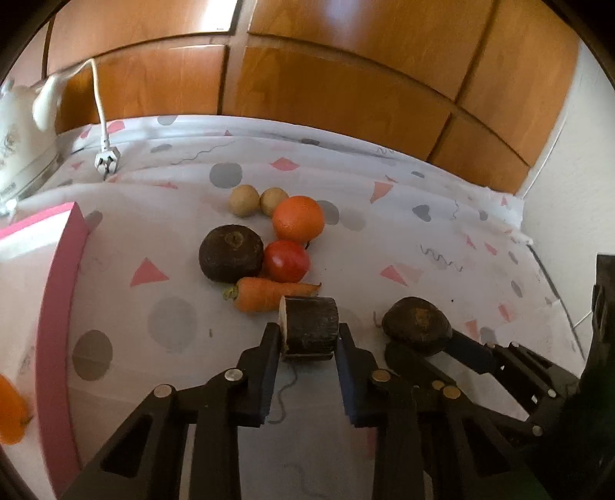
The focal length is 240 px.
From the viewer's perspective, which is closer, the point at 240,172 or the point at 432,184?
the point at 240,172

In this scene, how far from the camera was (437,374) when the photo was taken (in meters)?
0.100

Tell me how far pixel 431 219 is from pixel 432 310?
174 millimetres

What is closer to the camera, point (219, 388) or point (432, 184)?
point (219, 388)

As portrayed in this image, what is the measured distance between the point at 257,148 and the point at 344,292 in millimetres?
213

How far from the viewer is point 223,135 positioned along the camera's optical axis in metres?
0.286

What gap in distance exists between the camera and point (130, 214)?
151 millimetres

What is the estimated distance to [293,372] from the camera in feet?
0.387

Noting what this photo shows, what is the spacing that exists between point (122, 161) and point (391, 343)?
0.342 meters

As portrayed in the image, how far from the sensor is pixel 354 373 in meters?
0.080

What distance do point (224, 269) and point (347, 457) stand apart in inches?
4.95

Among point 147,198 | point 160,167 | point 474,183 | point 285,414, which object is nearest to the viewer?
point 285,414

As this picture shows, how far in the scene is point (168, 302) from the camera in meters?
0.122

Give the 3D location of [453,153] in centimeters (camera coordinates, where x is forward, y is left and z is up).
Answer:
(37.4, -30.7, 23.5)

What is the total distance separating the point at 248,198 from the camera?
0.593ft

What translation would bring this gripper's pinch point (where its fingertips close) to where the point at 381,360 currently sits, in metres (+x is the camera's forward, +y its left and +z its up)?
(0.006, -0.049, -0.024)

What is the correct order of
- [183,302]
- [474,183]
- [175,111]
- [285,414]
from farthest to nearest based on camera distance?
[474,183] → [175,111] → [183,302] → [285,414]

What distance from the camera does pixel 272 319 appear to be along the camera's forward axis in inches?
5.36

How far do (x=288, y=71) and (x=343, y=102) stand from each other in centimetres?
9.8

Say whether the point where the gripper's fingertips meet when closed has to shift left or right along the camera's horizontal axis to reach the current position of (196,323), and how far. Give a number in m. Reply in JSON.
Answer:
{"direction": "left", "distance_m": 0.061}

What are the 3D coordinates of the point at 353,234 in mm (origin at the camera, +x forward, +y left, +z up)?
(211, -44, 31)

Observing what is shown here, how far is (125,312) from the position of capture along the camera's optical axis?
108 millimetres

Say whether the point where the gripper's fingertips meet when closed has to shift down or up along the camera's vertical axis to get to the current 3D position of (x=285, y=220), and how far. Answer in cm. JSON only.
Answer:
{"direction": "up", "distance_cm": 6.8}

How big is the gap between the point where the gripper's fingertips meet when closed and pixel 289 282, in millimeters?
32

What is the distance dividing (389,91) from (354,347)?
386 millimetres

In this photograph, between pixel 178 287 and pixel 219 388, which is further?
pixel 178 287

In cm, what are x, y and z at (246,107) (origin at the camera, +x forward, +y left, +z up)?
(28.7, 8.7, 24.0)
